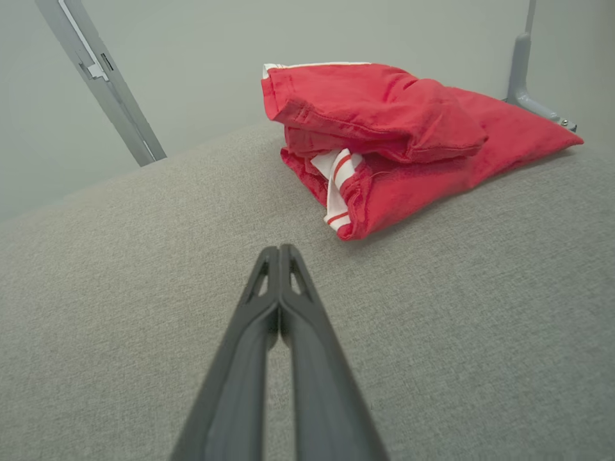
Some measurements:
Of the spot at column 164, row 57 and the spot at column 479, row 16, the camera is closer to the spot at column 164, row 57.
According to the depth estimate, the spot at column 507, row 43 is 83.5 cm from the camera.
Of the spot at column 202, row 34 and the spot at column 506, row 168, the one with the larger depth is the spot at column 202, row 34.
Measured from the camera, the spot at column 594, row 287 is 18.8 cm away.
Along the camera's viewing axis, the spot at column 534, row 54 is 94.6 cm out.
